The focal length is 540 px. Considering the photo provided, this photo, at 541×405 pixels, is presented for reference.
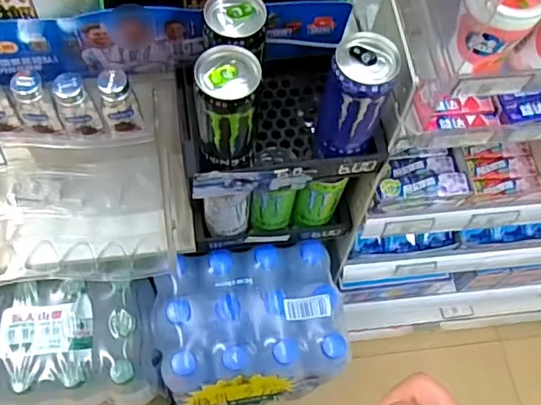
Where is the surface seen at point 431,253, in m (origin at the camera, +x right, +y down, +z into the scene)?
(0.238, 0.076, 0.810)

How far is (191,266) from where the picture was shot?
0.738 metres

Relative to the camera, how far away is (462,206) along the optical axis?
66.7cm

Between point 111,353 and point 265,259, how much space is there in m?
0.235

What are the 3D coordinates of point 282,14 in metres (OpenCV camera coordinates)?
(0.012, -0.191, 0.536)

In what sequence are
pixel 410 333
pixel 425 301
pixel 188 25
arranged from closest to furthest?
pixel 188 25, pixel 425 301, pixel 410 333

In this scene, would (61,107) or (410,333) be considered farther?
(410,333)

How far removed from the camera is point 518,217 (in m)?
0.696

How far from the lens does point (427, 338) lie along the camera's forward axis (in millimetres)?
1284

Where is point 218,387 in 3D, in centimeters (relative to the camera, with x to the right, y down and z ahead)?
(-6.5, 23.2, 68.4)

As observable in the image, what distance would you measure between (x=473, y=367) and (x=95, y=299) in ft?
2.992

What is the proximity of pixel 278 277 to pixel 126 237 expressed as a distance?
213mm

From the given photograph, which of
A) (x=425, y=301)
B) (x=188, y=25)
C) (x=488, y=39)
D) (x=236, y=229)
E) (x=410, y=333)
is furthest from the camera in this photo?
(x=410, y=333)

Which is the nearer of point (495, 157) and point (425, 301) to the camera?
point (495, 157)

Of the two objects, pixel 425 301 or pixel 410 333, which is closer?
pixel 425 301

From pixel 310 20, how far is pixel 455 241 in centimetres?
42.1

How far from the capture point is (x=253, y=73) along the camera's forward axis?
434 millimetres

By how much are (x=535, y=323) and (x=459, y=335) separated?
0.212 metres

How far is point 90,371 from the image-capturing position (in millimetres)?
669

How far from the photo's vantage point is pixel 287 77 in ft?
1.989

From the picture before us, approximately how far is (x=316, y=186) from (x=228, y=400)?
0.318m

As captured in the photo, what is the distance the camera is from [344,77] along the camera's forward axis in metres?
0.439

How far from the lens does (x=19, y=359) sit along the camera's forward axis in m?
0.663
